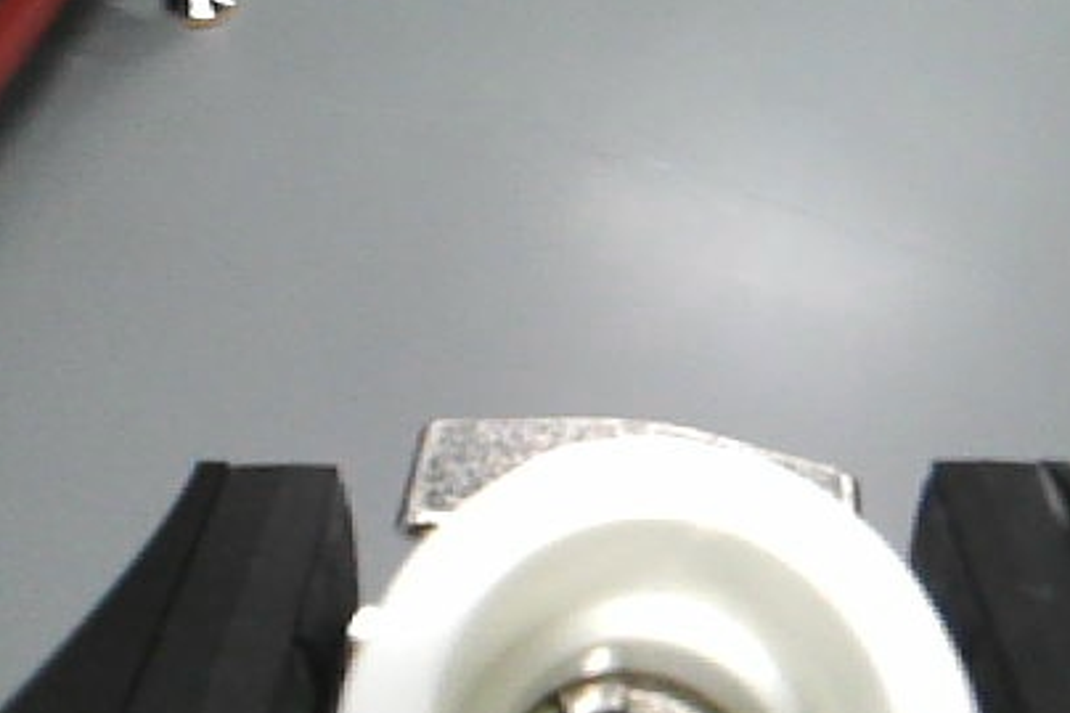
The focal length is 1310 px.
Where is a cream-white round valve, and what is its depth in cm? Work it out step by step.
Position in the image: (652, 666)
Opposite edges: (353, 658), (957, 658)
Size in the image = 957 - 353 = 604 px
Physical size: about 5.0 cm
Distance from the camera = focal length * physical size / size in the image = 1310 * 5.0 / 604 = 10.8 cm
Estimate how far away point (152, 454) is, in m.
1.231
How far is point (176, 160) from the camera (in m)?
1.408
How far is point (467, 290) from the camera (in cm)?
134.0
